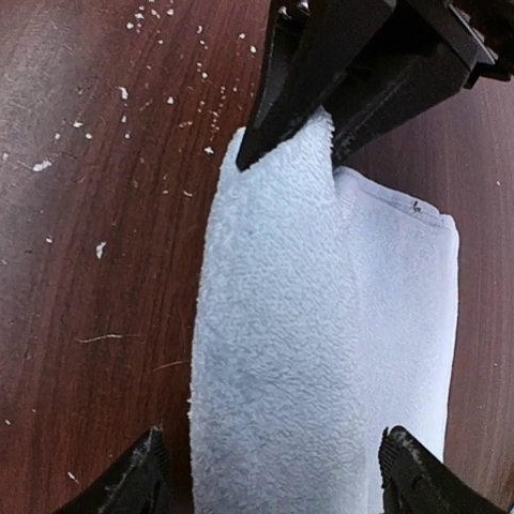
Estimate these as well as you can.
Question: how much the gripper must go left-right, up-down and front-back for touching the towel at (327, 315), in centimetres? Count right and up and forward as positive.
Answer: [+1.4, +3.2, +2.2]

